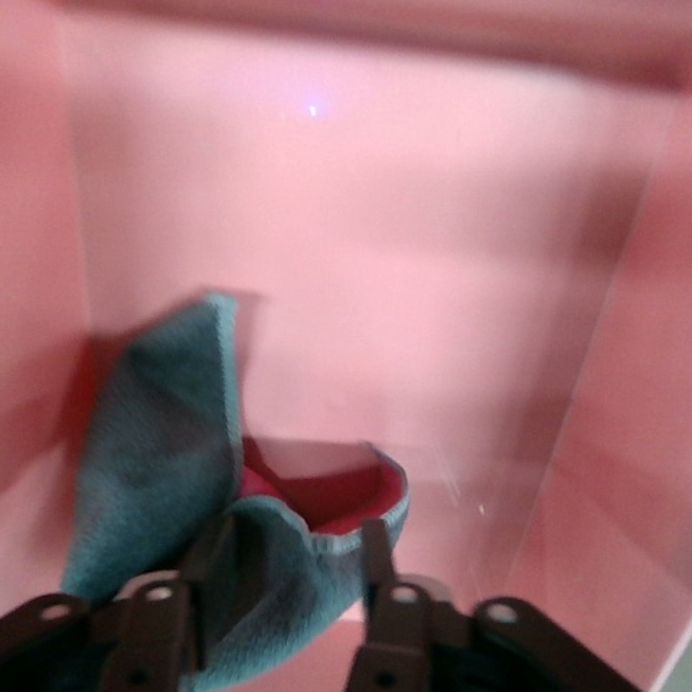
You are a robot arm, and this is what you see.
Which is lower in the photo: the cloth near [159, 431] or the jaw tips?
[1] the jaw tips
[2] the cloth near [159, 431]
[1]
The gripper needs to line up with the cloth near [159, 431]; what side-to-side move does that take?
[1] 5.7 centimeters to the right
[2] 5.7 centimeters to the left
[2]
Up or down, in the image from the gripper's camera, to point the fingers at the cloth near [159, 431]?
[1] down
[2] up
[2]
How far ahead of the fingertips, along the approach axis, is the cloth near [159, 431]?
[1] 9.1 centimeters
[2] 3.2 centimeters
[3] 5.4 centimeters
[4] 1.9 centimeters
[3]
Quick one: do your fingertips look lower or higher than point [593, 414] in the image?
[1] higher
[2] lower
[2]
